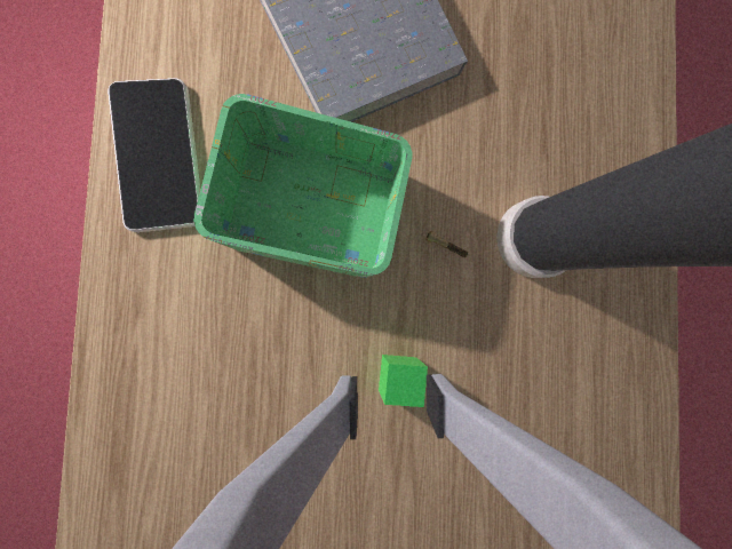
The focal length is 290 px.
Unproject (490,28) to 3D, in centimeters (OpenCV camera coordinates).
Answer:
(14.5, -28.8, 34.0)

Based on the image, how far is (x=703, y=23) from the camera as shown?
131.2 cm

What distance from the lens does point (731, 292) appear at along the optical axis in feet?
4.158

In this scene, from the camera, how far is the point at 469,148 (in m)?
0.331

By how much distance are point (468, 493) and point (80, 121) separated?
152.0cm

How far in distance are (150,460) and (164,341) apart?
114mm

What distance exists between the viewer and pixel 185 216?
11.29 inches

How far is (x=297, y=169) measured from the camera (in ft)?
1.003

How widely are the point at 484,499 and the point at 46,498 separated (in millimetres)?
1428

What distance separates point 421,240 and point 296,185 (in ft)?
0.478

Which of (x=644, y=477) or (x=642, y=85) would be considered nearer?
(x=644, y=477)

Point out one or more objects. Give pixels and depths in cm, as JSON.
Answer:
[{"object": "bolt", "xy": [445, 244], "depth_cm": 31.2}, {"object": "block", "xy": [403, 381], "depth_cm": 27.3}, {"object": "bin", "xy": [303, 187], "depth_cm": 30.6}, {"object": "phone", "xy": [154, 153], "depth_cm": 28.6}]

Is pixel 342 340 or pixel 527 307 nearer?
pixel 342 340

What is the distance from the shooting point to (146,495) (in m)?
0.280

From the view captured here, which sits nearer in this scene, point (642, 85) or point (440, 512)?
point (440, 512)

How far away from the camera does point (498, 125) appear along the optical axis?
33.6 centimetres

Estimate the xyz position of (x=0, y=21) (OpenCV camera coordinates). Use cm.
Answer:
(-125.9, -87.3, 100.0)

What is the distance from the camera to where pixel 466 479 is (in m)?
0.314
